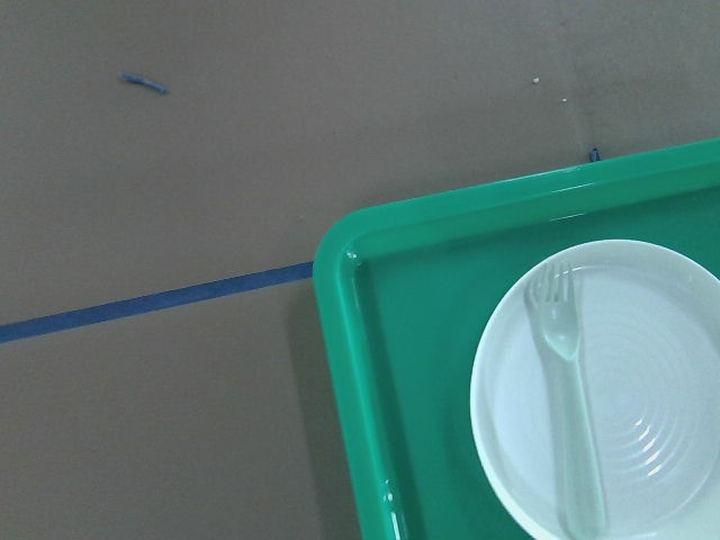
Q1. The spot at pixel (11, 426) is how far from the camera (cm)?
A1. 29.7cm

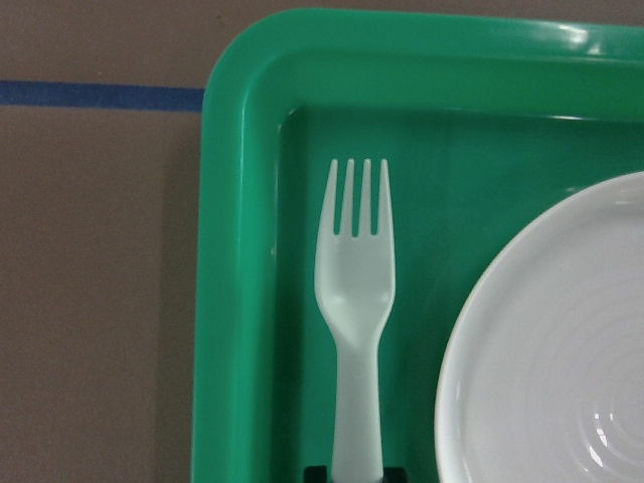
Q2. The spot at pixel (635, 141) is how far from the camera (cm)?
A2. 18.9cm

